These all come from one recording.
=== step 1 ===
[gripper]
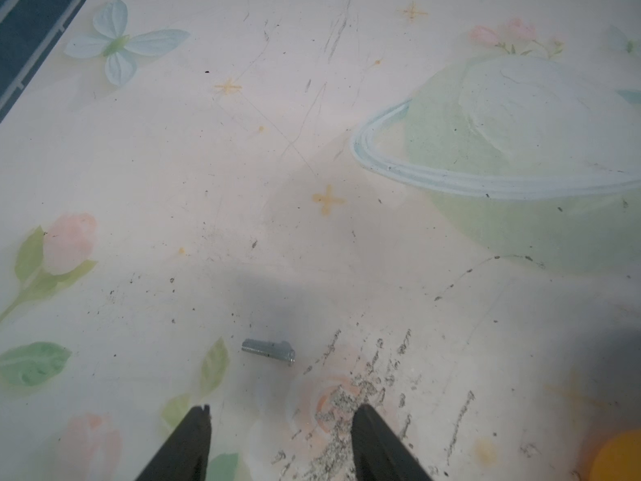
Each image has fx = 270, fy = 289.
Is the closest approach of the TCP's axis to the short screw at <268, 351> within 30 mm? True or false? false
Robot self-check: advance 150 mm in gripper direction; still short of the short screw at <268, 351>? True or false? false
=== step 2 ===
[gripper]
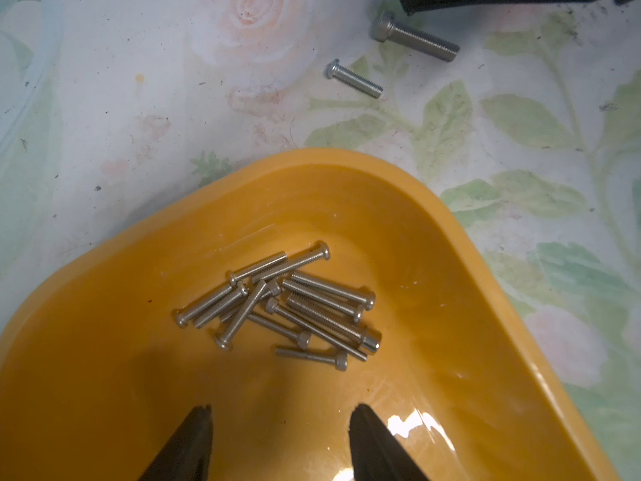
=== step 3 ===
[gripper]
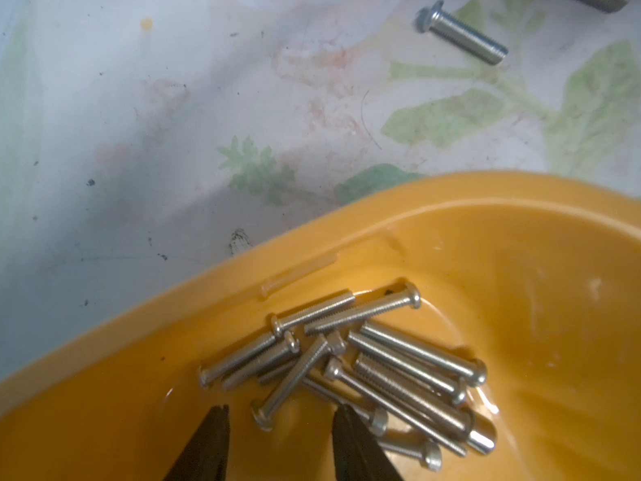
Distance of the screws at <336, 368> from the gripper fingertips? The Euclidean distance from the gripper fingertips to the screws at <336, 368> is 24 mm.
